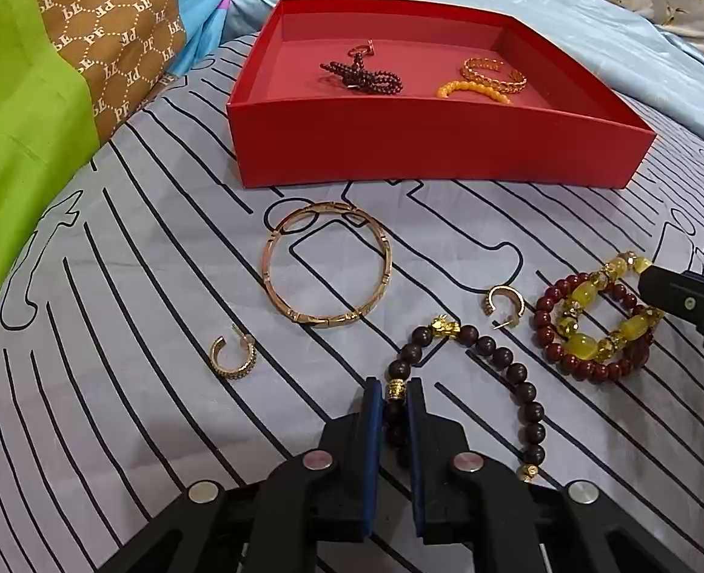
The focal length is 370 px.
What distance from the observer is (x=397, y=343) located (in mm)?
138

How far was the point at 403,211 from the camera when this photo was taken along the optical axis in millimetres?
176

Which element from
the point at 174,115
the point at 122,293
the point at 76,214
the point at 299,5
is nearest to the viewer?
the point at 122,293

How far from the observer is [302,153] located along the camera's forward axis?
6.58 inches

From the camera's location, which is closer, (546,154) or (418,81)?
(546,154)

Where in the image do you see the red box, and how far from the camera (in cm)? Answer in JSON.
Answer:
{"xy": [441, 153], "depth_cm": 17.3}

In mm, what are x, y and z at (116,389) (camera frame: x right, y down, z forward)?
(-94, 39, 122)

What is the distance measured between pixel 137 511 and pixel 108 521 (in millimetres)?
15

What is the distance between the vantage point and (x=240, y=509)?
6.7cm

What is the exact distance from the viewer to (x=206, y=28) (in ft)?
1.067

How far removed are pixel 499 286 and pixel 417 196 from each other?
2.45 inches

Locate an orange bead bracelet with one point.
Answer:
[475,87]

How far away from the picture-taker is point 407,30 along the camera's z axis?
0.309 m

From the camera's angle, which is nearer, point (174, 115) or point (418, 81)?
point (174, 115)

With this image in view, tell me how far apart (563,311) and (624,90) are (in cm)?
37.3

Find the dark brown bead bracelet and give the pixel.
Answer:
[505,368]

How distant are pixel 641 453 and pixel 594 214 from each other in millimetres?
137

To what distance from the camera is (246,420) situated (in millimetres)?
120

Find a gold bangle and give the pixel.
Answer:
[326, 265]

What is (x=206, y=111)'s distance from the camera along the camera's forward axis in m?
0.228

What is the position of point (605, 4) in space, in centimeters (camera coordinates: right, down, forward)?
(68.7, -81.8, 64.4)

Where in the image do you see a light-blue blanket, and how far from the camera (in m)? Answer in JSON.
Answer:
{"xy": [635, 80], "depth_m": 0.299}
